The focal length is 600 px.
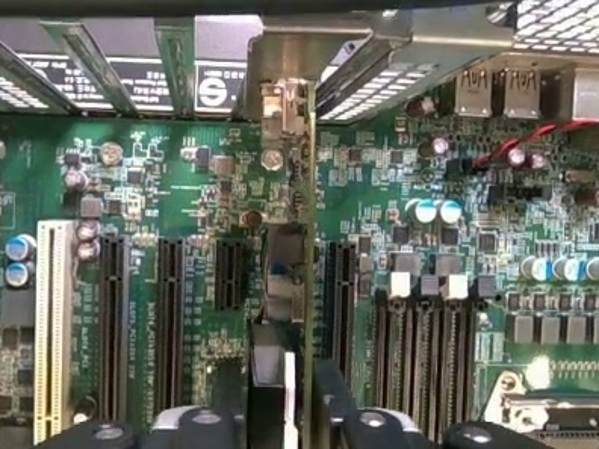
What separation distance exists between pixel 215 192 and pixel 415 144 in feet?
0.25

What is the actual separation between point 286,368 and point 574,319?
0.452 ft

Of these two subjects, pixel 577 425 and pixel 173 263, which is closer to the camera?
pixel 173 263

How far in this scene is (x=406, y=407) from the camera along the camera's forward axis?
0.23m

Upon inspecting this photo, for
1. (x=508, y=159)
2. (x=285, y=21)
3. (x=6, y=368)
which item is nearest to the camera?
(x=285, y=21)

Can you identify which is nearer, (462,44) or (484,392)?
(462,44)

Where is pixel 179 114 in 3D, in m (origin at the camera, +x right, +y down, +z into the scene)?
(-0.043, -0.039, 0.207)

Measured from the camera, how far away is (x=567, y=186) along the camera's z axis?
239 millimetres

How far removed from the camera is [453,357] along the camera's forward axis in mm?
230

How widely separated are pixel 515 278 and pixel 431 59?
134 mm

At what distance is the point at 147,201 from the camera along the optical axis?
212mm

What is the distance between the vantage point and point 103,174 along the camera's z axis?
0.686ft

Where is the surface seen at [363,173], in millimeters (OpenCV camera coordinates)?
(23, -19, 225)

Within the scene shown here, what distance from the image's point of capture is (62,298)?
7.72 inches

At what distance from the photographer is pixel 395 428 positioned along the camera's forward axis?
0.11m

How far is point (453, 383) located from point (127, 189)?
14.1 cm

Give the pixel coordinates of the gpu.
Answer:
[306,232]

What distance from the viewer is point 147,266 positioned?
21.2 centimetres
